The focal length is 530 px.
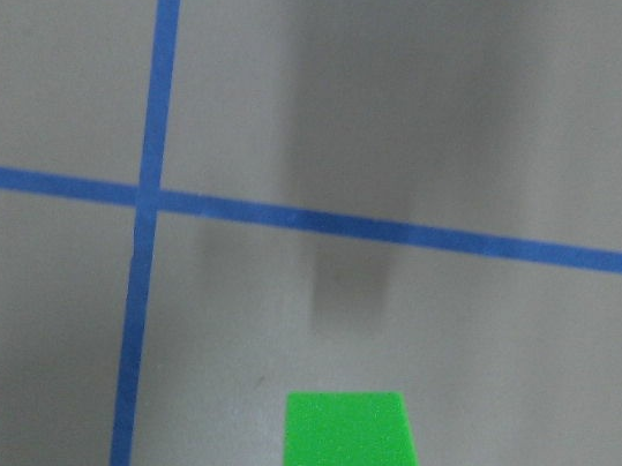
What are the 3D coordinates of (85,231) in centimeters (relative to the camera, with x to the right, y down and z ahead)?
(-10.8, -0.1, 25.3)

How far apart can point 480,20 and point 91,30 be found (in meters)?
0.183

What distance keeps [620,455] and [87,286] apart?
0.277 meters

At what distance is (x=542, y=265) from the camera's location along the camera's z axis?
26.1 cm

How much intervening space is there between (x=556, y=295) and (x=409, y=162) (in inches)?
3.82

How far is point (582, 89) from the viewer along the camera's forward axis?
25.7 cm

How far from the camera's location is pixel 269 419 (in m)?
0.265

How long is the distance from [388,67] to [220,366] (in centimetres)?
16.6

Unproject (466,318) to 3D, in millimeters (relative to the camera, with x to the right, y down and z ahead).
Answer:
(76, 42, 263)

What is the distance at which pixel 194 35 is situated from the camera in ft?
0.811

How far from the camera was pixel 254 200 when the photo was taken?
0.839ft

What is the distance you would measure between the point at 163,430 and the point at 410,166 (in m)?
0.178

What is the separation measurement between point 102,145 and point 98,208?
0.030 meters

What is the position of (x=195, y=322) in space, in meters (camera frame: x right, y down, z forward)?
(-0.056, 0.044, 0.259)

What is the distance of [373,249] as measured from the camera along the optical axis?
0.258 meters

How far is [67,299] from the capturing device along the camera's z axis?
255 millimetres

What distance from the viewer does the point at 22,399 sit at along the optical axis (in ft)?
0.851

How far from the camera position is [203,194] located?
25.4 cm
